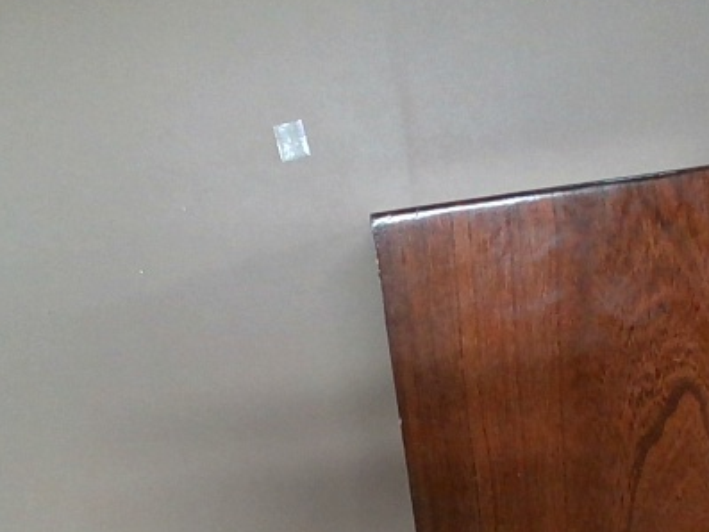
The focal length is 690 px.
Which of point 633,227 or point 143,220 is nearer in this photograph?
point 633,227

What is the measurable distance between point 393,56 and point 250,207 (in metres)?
0.168

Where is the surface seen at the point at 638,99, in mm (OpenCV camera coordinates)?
(230, -135, 565)

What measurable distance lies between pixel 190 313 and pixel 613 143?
1.236 ft

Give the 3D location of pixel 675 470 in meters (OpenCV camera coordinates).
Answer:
(0.177, 0.112, 0.367)

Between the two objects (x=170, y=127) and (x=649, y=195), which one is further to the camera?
(x=170, y=127)

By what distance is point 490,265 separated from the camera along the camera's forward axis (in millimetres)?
366

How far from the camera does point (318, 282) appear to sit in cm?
58.1

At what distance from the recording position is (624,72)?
1.852 ft

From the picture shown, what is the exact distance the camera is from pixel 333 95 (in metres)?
0.575

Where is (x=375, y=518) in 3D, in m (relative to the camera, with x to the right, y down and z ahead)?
(0.019, 0.220, 0.586)

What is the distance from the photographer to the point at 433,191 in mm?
575

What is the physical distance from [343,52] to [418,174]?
0.114 metres

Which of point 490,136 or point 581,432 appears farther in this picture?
point 490,136

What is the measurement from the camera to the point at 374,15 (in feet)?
1.874

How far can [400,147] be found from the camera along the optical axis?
1.885 feet

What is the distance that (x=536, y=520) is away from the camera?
370mm

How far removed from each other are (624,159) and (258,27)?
1.034 ft

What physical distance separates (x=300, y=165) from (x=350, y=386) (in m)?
0.189

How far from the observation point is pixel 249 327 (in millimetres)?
585

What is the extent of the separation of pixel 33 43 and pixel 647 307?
51.2 cm
